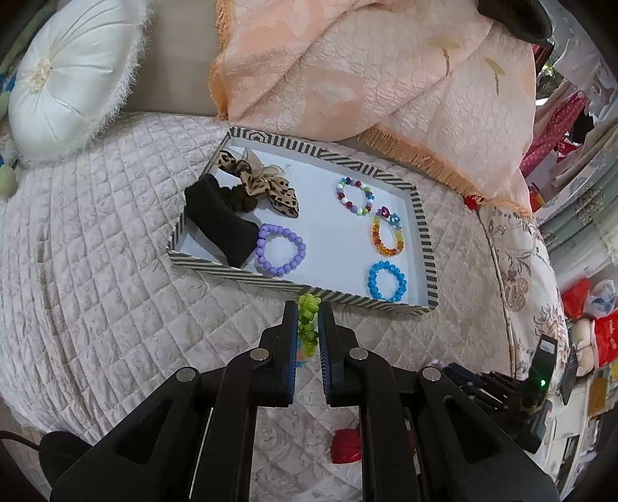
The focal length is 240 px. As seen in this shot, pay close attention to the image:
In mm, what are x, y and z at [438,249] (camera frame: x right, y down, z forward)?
(236, -8, 378)

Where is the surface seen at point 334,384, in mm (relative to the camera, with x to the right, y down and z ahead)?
(9, 41, 67)

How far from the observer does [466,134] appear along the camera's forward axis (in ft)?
1.234

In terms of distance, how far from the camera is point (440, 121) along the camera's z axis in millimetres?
357

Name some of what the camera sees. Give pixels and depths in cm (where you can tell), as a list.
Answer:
- leopard bow (262, 183)
- green beaded bracelet (308, 328)
- white round cushion (65, 77)
- peach fringed blanket (379, 69): 29.9 cm
- black pouch (218, 220): 22.6 cm

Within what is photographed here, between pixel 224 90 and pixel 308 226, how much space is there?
289 mm

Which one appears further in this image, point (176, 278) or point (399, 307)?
point (399, 307)

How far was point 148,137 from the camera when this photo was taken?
31.9 centimetres

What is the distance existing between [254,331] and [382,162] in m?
0.406

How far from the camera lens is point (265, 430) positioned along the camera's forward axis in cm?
18.2

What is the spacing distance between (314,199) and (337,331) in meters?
0.268

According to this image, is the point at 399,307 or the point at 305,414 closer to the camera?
the point at 305,414

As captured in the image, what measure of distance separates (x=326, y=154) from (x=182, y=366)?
34.8 cm

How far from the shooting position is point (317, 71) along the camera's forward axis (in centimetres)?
31.7

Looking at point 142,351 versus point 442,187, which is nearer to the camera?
point 142,351

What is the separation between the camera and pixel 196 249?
0.833 ft

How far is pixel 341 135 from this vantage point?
0.402 metres

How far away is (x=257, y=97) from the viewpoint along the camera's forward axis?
13.34 inches
